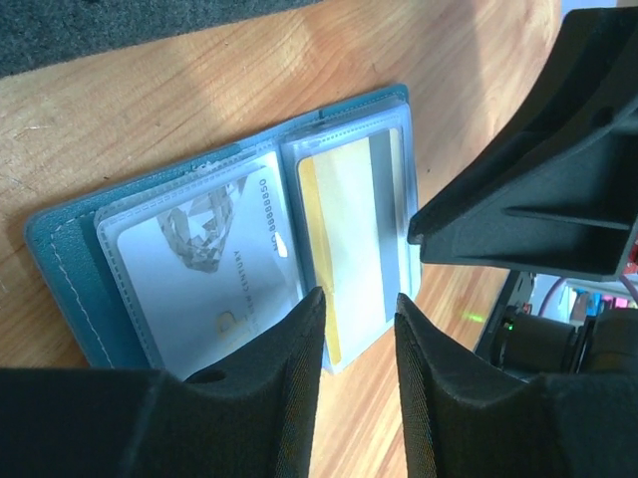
[request] Of the two, the surface at <511, 58> and the surface at <278, 73>, which is closest to the camera?
[reply] surface at <278, 73>
[request] camera to the surface at <157, 150> distance pls
(in inches)
[reply] 4.6
[request] Of the surface at <129, 446> and the surface at <322, 330>, which lies nearer to the camera?
[reply] surface at <129, 446>
[request] Is the distance from the camera to the surface at <517, 346> smaller than the distance from the camera to the surface at <424, 122>? (yes/no)
[reply] no
